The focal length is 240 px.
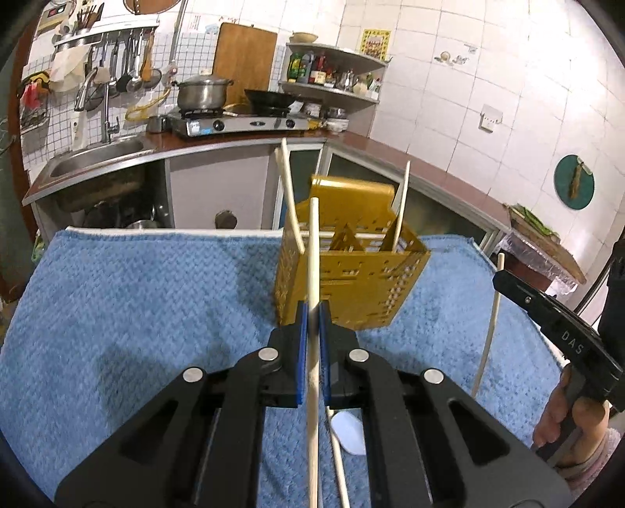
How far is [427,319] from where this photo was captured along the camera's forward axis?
33.3 centimetres

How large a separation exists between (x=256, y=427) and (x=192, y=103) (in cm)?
117.6

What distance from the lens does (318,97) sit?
1627 mm

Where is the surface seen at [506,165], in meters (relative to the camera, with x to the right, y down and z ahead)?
(1.227, -0.525, 1.084)

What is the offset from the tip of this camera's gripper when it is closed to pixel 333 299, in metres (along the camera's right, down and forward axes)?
(0.022, 0.017, 0.113)

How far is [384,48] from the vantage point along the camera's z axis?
1291mm

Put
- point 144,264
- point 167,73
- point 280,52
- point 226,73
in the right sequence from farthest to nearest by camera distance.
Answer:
point 280,52 → point 226,73 → point 167,73 → point 144,264

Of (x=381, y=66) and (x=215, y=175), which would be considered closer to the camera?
(x=215, y=175)

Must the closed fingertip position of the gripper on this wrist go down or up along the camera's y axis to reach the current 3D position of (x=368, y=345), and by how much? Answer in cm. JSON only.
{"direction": "down", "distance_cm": 8.6}

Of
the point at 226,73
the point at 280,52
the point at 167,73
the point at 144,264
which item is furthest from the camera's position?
the point at 280,52

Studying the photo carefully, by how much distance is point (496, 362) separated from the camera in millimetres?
274

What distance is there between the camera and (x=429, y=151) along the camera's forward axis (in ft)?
4.706

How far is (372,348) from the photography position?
277mm

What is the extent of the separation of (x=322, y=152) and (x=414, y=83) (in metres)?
0.884

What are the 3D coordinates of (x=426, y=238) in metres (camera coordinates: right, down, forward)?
(0.276, -0.026, 0.539)

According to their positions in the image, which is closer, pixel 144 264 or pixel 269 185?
pixel 144 264

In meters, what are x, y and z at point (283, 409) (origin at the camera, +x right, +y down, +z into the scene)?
(-0.028, 0.157, 0.198)

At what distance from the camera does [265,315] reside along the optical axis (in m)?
0.286

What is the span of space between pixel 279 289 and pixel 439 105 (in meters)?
1.661

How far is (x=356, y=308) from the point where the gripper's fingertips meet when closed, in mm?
146

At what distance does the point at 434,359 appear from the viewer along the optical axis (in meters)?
0.275

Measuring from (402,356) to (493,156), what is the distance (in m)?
1.529

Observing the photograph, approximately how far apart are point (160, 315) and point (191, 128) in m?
0.838

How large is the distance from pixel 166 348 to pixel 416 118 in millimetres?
1801

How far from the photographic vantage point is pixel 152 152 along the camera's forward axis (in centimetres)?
69.1

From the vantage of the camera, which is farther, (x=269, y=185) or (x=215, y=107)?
(x=269, y=185)

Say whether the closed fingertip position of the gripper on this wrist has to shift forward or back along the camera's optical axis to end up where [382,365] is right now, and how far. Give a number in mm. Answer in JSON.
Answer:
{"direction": "back", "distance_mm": 61}
